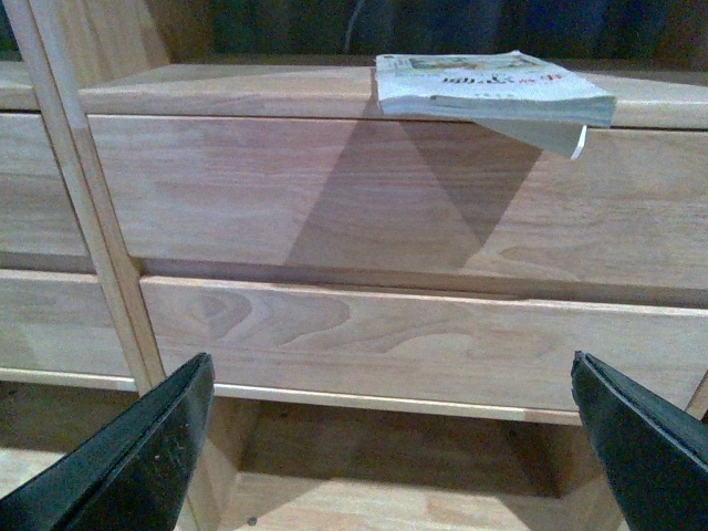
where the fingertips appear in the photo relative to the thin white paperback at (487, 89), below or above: below
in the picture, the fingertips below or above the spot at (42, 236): below
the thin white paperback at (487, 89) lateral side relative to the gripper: right
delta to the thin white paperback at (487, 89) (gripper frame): 8.1 cm right, 2.8 cm up and 24.3 cm forward
